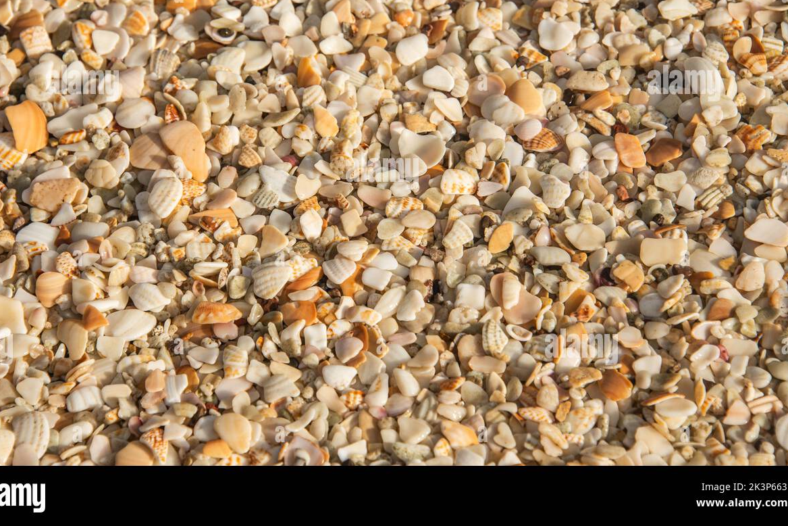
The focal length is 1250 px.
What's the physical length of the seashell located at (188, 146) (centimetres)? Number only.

1.9

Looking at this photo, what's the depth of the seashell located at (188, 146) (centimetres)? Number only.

35.5

